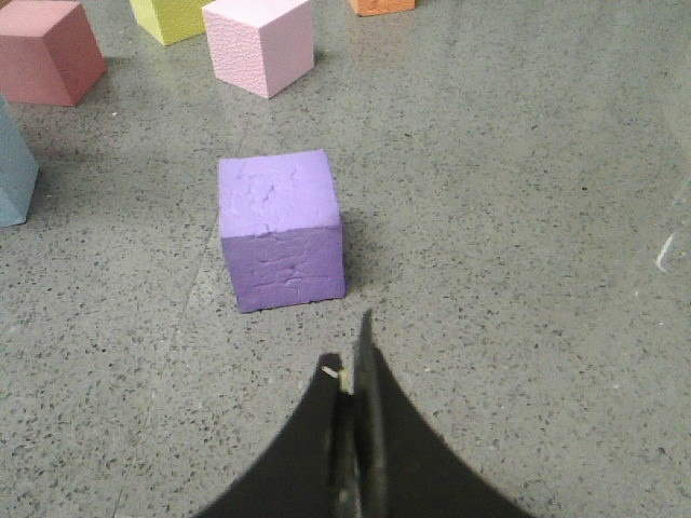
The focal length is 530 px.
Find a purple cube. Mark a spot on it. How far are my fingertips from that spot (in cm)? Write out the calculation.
Where the fingertips would meet: pixel (355, 392), depth ~ 11.7 cm
Purple cube: pixel (279, 221), depth ~ 25.6 cm
Ahead = object depth - fingertip depth = 25.6 - 11.7 = 13.9 cm
Right of the fingertips ~ -3.3 cm
Down from the fingertips ~ -4.4 cm
Total distance = sqrt(ahead**2 + right**2 + down**2) = sqrt(13.9**2 + (-3.3)**2 + (-4.4)**2) = 14.9 cm
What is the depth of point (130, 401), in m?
0.26
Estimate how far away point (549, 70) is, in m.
0.45
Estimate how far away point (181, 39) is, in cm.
50.7
